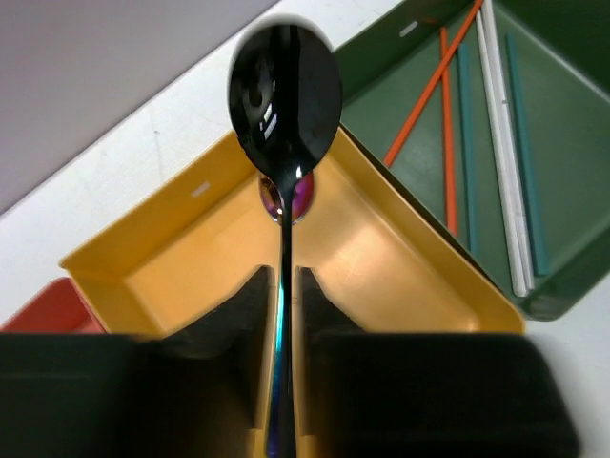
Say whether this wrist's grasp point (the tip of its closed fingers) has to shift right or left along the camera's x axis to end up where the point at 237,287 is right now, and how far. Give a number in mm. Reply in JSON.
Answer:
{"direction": "left", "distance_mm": 38}

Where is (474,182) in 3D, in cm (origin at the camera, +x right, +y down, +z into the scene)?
(12.6, -3.6, 26.6)

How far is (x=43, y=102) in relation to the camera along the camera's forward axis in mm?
254

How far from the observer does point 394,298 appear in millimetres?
257

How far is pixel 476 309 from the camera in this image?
0.24 metres

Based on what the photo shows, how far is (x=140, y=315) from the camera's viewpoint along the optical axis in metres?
0.26

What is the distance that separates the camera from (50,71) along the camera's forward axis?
0.24 m

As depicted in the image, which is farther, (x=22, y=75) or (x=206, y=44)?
(x=206, y=44)

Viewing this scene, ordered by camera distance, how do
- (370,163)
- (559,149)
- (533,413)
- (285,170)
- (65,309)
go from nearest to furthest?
1. (533,413)
2. (285,170)
3. (370,163)
4. (65,309)
5. (559,149)

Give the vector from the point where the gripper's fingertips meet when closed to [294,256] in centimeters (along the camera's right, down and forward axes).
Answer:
(0.3, 0.0, 12.1)

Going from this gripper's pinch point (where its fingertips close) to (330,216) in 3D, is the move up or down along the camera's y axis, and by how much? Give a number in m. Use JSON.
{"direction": "up", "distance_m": 0.029}

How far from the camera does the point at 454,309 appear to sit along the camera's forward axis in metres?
0.25

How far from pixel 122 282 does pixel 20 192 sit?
0.394 ft

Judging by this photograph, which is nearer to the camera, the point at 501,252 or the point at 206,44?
the point at 501,252

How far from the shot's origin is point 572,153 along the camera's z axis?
0.866 feet

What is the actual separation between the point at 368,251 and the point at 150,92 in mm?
219

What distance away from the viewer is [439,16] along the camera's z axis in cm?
28.1

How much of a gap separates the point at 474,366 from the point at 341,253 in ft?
0.77

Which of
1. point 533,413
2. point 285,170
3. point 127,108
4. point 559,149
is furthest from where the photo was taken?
point 127,108

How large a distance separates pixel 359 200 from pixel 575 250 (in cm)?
14.8

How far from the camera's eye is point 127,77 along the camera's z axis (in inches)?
11.15

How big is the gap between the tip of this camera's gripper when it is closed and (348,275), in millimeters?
122

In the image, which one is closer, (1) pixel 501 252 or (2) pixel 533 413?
(2) pixel 533 413

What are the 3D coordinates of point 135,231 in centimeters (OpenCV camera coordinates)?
(-10.4, -0.1, 24.0)

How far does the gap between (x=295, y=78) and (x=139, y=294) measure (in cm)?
20.6

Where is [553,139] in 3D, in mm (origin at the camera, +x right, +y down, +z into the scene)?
(185, -67, 267)

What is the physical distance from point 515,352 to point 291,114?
123 mm
